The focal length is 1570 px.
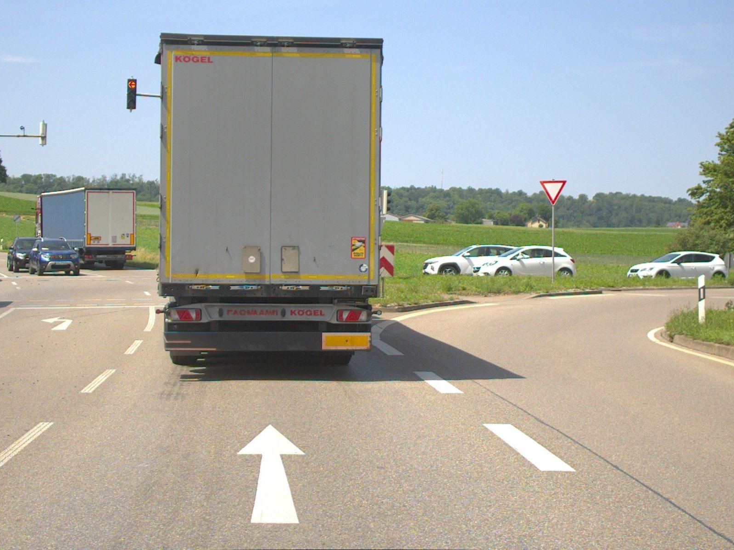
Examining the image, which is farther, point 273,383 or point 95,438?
point 273,383

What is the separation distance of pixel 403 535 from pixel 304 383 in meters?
9.51

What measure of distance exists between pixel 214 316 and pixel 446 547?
31.6 ft

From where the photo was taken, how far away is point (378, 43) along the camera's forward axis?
1766 centimetres

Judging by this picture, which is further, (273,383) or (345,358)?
(345,358)

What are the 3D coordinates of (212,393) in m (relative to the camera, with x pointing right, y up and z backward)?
(-1.65, -1.26, -16.73)

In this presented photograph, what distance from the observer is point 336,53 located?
1760 centimetres

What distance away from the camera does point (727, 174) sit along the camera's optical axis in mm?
76980

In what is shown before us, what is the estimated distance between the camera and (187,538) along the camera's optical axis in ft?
27.4

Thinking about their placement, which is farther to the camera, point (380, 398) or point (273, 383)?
point (273, 383)

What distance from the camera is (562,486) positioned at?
10.4m

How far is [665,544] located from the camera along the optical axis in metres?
8.48

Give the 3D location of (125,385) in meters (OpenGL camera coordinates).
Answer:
(-2.69, -1.22, -17.49)

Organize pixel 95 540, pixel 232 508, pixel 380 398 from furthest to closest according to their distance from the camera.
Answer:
pixel 380 398, pixel 232 508, pixel 95 540

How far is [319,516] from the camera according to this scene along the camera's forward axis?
9062mm

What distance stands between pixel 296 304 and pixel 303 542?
12966 millimetres

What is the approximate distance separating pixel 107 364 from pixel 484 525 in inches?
475

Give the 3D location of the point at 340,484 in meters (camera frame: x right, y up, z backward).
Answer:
(-0.17, -1.37, -10.37)

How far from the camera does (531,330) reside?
30.8 metres

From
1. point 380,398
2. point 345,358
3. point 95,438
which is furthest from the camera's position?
point 345,358

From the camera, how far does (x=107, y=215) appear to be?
7608cm

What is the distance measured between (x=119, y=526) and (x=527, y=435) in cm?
536

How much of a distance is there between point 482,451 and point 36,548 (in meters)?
4.91
